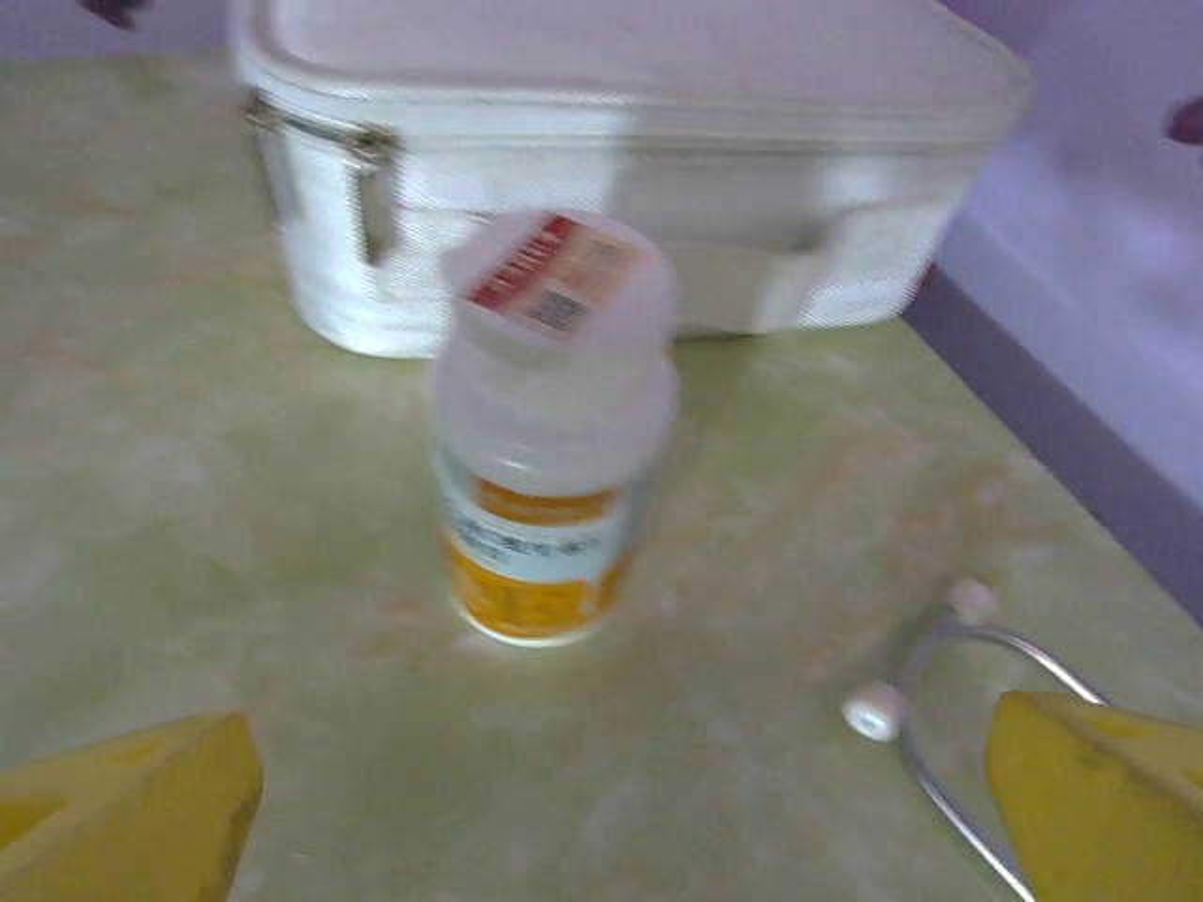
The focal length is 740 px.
Suppose a toss meant for the pill bottle at pixel 555,433 hit the stethoscope instead. Did it go wide to the left or right of the target, as seen by the camera?
[A] right [B] left
Answer: A
With a barrier placed midway between the stethoscope and the pill bottle at pixel 555,433, which side of it in the image, right or left, would the arm reach to grab the stethoscope?
[A] right [B] left
Answer: A
